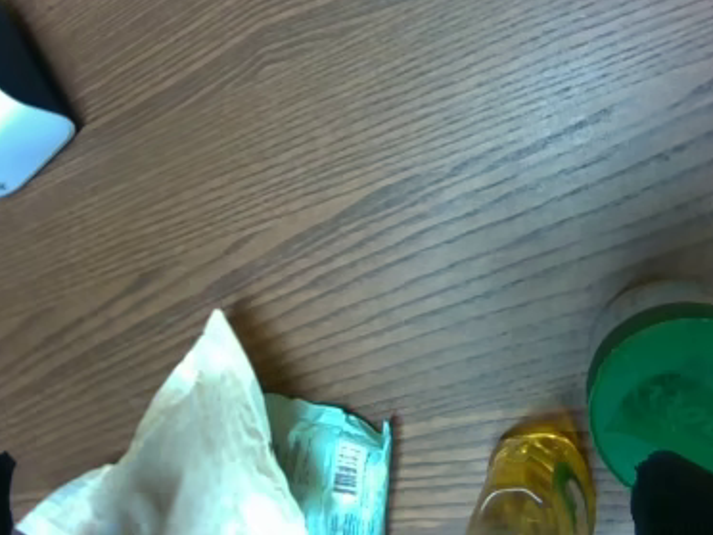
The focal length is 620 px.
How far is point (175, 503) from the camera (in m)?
0.324
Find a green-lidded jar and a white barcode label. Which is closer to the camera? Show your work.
Green-lidded jar: pixel (698, 386), depth ~ 19.1 cm
White barcode label: pixel (349, 455), depth ~ 31.0 cm
Compare the depths: 19.1 < 31.0
Closer: green-lidded jar
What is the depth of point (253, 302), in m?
0.347
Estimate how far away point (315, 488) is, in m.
0.318
